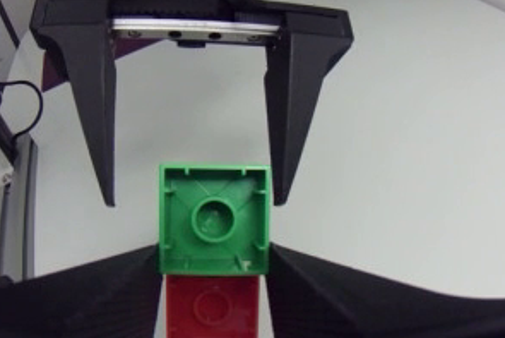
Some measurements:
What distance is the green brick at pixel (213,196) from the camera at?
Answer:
Approx. 4.2 in.
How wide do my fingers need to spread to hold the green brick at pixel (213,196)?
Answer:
Approx. 1.2 in.
